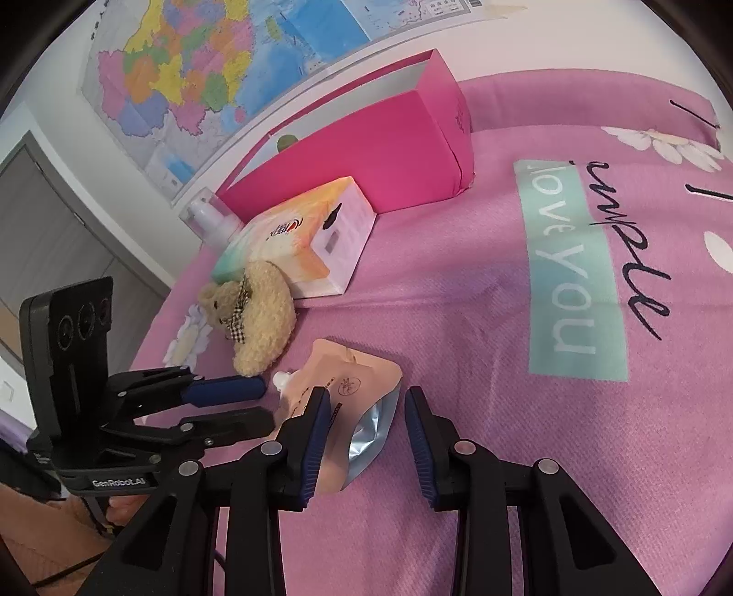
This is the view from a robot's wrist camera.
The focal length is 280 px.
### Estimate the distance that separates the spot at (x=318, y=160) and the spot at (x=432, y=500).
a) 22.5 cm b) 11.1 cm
a

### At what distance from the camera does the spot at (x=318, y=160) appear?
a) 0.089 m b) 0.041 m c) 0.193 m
c

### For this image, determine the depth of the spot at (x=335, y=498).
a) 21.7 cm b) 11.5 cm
b

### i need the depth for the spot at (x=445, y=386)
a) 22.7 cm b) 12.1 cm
b

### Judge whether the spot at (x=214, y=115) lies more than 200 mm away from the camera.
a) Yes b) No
a

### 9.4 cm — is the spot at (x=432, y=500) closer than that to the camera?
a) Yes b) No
a

